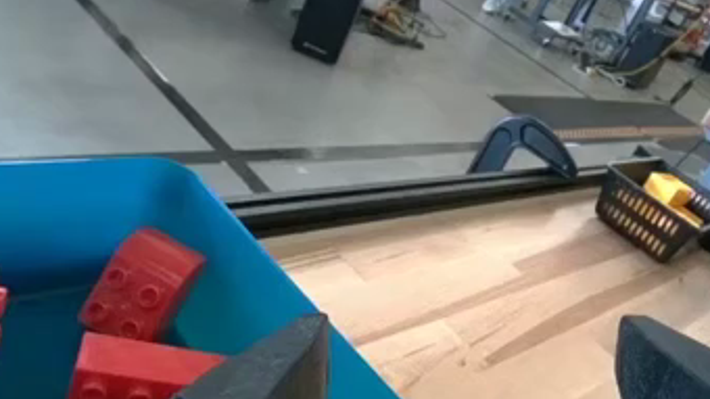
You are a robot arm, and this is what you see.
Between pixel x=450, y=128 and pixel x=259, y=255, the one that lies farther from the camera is pixel x=450, y=128.
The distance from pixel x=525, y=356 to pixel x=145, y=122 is 7 ft.
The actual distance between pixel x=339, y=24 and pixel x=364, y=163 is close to 4 ft.
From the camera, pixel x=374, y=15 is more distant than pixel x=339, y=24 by 3 ft.
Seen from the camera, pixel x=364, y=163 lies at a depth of 9 ft.
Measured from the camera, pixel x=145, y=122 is 8 ft away.
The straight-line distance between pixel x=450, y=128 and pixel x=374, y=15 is 5 ft.
